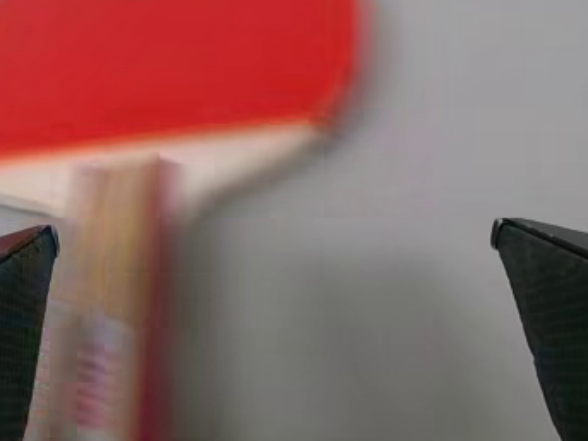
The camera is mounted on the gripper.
The distance from the camera to point [156, 374] is 15.7 cm.
Point [156, 181] is farther from the camera than point [31, 321] by 9.7 cm.
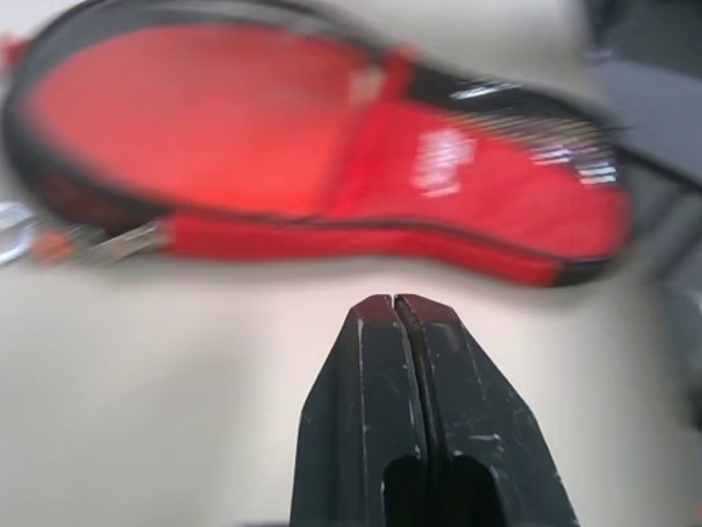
The distance from the camera to point [561, 135] is 25.5 cm.
Point [539, 278] is farther from the camera than point [455, 360] by 14.2 cm.
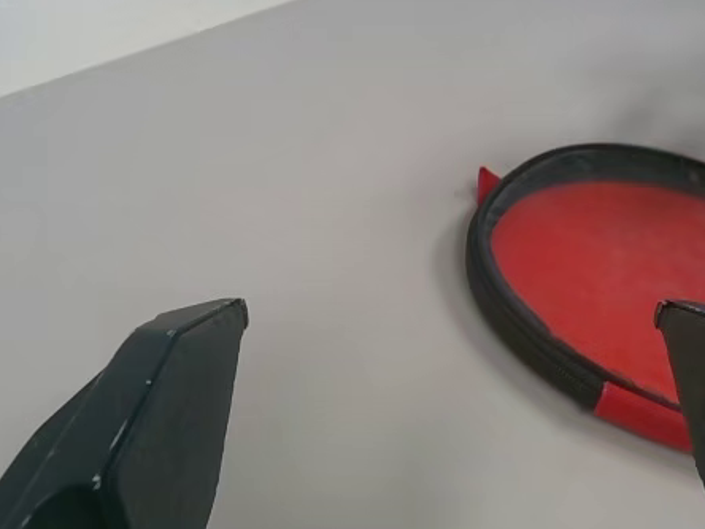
The distance from the camera to point [483, 329] is 27.7 cm.
Point [232, 361] is farther from the camera than point [148, 432] by 3.2 cm.
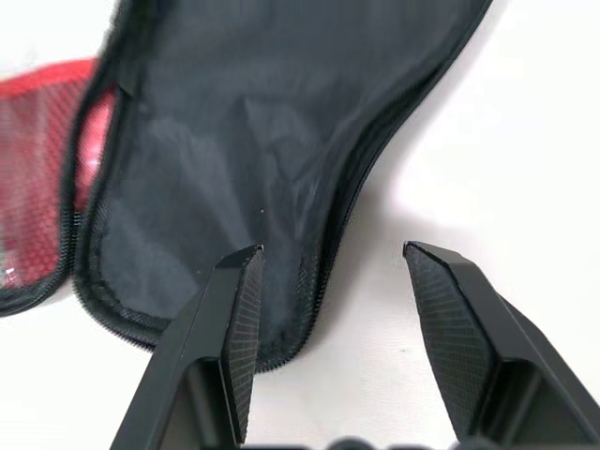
The distance from the camera to point [256, 149] is 16.4 cm.
Point [23, 87] is farther from the camera than point [219, 337] by 14.5 cm.
